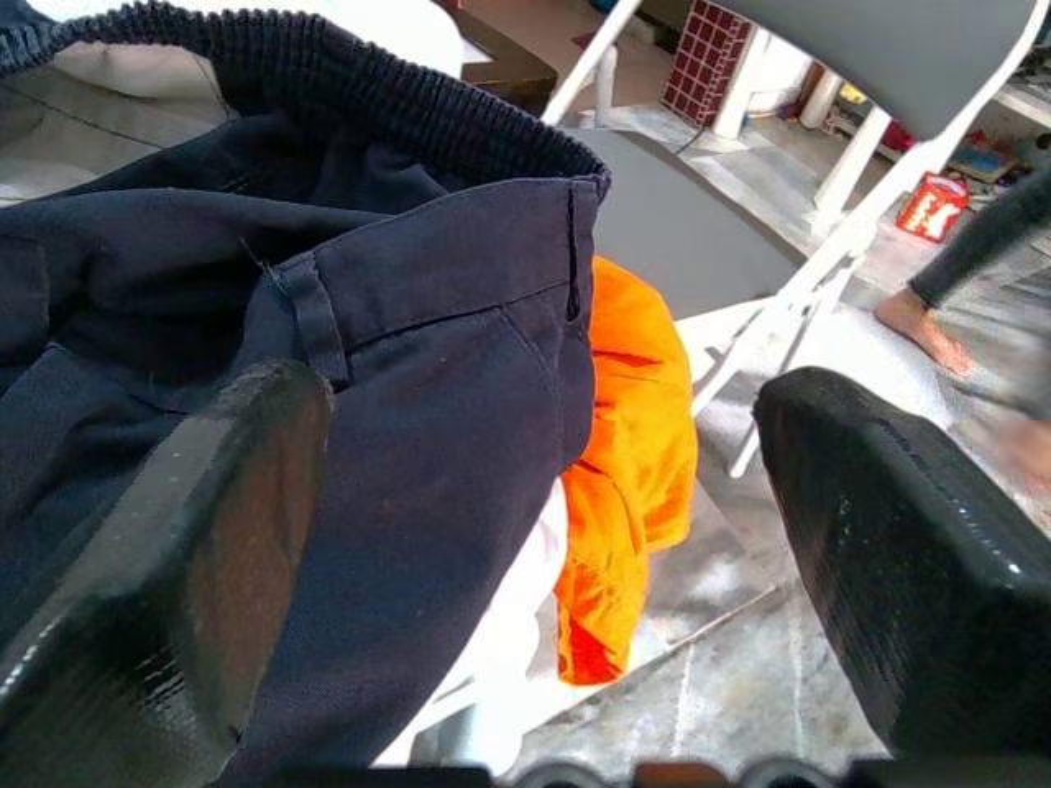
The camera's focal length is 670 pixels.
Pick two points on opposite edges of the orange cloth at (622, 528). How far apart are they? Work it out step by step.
Physical span ≈ 17.2 cm
Edge pixels: (604, 682), (652, 289)
Apparent span = √((652 - 604)² + (682 - 289)²) = 396 px
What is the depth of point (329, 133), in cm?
23.6
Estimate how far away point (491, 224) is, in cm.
19.5
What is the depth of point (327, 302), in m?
0.178
